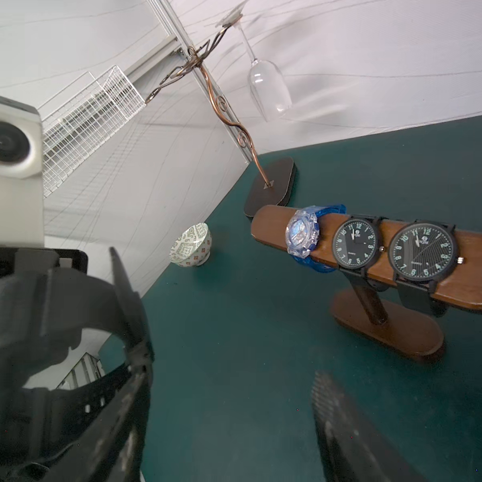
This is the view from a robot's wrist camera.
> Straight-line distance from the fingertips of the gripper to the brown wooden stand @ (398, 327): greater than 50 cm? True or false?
False
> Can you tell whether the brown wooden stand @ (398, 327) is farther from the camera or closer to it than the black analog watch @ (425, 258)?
Farther
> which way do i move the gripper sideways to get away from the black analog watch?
Left
